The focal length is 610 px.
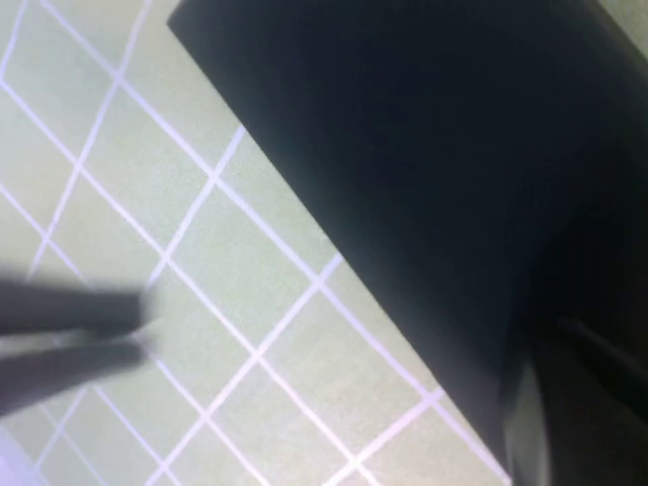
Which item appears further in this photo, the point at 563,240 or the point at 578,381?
the point at 563,240

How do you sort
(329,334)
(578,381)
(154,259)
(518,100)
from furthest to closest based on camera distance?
(154,259) → (329,334) → (518,100) → (578,381)

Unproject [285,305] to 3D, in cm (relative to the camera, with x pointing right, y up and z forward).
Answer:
(-1.2, -1.6, 19.3)

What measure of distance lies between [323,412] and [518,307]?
0.089m

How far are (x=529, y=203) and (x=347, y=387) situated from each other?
0.295ft

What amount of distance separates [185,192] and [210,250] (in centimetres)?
2.0

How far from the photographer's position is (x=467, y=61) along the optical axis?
0.123 metres

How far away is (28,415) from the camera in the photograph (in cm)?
29.1

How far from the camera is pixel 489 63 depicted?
0.398 feet

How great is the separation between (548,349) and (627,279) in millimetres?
34

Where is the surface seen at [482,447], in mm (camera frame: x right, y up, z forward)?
(45, -54, 173)

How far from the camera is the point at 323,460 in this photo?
205 mm

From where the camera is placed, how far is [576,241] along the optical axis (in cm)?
12.3

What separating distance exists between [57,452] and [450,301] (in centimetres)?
22.8

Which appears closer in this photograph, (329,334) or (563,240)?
(563,240)

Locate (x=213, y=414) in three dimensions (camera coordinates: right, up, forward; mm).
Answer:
(-40, -58, 226)

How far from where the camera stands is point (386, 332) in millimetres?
177

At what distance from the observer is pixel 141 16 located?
19.2 cm

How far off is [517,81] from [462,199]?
2.6cm

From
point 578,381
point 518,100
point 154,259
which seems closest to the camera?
point 578,381

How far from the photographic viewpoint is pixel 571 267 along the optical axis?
124 millimetres

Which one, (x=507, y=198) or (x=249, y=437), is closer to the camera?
(x=507, y=198)

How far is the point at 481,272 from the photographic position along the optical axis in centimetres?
13.3
